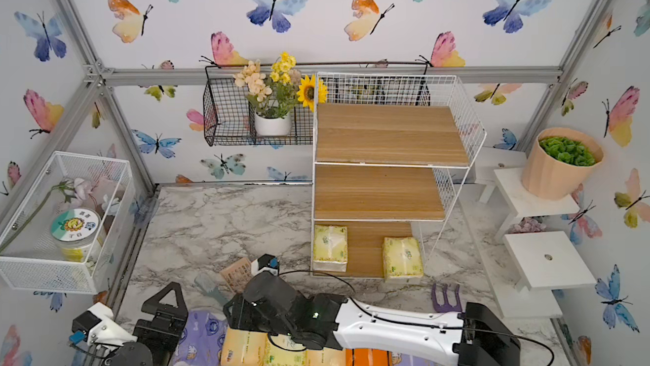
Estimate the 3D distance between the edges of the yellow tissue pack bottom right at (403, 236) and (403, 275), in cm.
11.0
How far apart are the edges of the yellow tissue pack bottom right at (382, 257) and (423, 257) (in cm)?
10.6
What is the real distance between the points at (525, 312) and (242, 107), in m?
0.87
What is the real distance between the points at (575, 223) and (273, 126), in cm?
79.9
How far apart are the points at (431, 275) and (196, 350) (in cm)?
63.3
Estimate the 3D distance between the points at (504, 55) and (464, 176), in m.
0.43
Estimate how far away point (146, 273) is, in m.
1.02
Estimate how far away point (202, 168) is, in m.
1.22
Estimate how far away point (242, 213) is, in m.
1.16
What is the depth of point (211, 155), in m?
1.19
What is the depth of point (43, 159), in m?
0.73
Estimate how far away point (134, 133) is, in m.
1.11
